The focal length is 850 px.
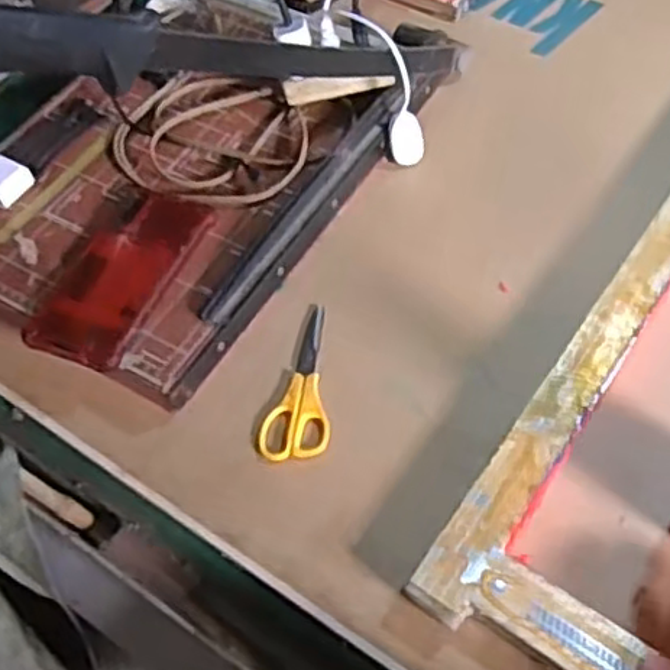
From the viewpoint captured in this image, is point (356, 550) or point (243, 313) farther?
point (243, 313)

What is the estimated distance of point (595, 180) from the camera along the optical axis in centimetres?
71.2

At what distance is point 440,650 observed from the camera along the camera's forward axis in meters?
0.546

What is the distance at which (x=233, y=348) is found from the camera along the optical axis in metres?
0.676

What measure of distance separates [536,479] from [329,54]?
0.390 meters

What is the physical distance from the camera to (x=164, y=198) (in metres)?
0.720

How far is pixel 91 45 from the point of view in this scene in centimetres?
44.0

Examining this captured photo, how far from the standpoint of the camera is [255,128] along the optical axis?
2.540 ft

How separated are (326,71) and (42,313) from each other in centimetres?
30.0

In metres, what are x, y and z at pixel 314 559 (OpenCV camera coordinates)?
(-0.012, 0.151, 0.599)

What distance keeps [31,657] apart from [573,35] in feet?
2.570

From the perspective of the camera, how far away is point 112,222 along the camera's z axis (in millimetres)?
723

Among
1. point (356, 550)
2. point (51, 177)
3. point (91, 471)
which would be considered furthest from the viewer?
point (51, 177)

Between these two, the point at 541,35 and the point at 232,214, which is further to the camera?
the point at 541,35

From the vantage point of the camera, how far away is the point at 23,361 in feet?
2.296

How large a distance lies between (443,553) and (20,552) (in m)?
0.312

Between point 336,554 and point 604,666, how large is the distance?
18.8 cm

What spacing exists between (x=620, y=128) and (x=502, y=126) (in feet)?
0.352

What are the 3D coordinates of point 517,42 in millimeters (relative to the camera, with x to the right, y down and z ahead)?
(187, -301, 842)

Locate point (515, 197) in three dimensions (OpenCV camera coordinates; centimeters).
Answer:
(15.7, -11.9, 72.0)

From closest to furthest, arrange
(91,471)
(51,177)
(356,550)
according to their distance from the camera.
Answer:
(356,550) < (91,471) < (51,177)

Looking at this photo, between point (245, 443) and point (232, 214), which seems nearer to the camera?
point (245, 443)

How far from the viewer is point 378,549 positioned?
594mm
